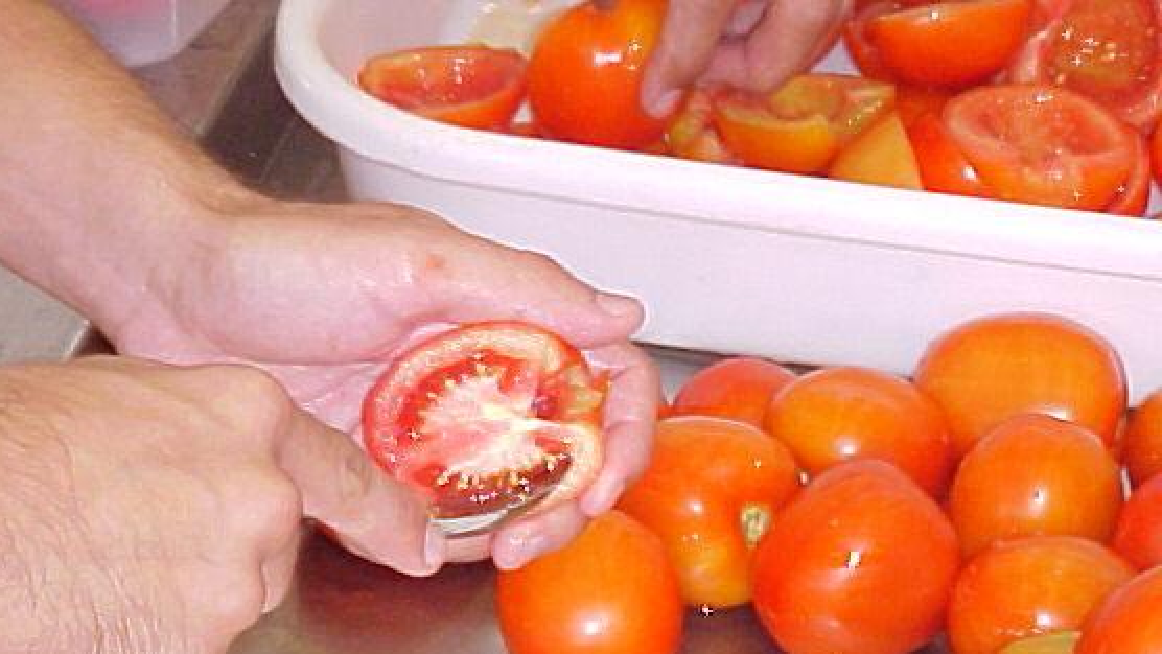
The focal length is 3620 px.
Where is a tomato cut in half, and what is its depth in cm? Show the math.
Location: (487, 418)
Endpoints: (364, 423), (598, 416)
Size in the image = sqrt((598 - 364)^2 + (423 - 416)^2) = 234 px
Actual size ≈ 7.0 cm
Depth = focal length * actual size / size in the image = 3620 * 7.0 / 234 = 108.3 cm
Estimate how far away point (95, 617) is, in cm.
92.9
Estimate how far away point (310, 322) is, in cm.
108.9
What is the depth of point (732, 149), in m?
1.266
